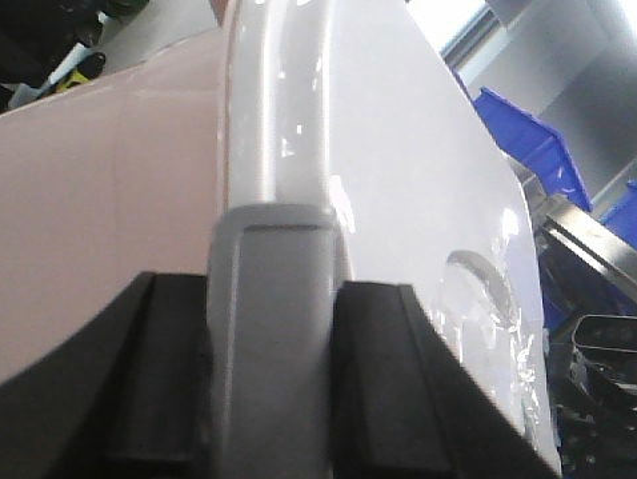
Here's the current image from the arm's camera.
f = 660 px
(1) Tell me which of the surface at [24, 288] and the surface at [213, 378] is more distant from the lens. Return JSON.
Solution: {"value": "surface at [24, 288]"}
(2) Which is nearer in depth, the white bin seen at [76, 214] or the surface at [280, 292]? Return JSON.
Solution: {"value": "surface at [280, 292]"}
(3) Estimate depth: the flat lid seen at [409, 147]. Measure in mm. Roughly is fine. Return JSON.
Solution: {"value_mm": 204}
(4) hey which is further back, the surface at [77, 412] or the surface at [111, 82]
Return JSON.
Solution: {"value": "surface at [111, 82]"}
